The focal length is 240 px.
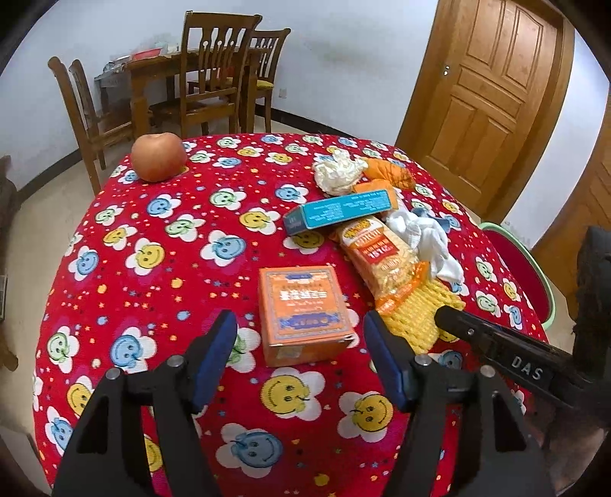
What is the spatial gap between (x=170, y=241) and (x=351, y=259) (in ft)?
0.53

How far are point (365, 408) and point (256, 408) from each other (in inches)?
2.64

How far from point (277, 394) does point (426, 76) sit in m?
1.74

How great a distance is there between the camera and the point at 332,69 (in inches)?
55.28

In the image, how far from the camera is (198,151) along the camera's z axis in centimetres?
31.1

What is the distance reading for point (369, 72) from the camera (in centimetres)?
126.7

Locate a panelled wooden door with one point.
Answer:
[493,88]

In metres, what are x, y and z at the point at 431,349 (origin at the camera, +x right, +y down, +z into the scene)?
(0.100, 0.075, 0.152)

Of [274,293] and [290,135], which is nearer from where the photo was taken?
[274,293]

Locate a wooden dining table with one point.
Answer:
(160, 73)

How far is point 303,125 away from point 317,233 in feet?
6.50

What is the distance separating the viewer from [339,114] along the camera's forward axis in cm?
163.2

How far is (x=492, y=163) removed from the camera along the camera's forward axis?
1.22 meters

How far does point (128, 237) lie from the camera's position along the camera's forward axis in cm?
18.2

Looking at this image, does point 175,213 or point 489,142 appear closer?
point 175,213

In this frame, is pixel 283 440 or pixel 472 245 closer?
pixel 283 440

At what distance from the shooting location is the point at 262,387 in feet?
0.41

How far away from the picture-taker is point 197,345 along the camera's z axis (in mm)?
82

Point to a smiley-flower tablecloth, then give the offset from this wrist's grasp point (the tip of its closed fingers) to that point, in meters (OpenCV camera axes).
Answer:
(160, 268), offset (-0.117, -0.022, 0.038)

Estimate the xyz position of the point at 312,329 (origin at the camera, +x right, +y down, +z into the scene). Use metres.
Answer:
(0.005, 0.038, 0.112)
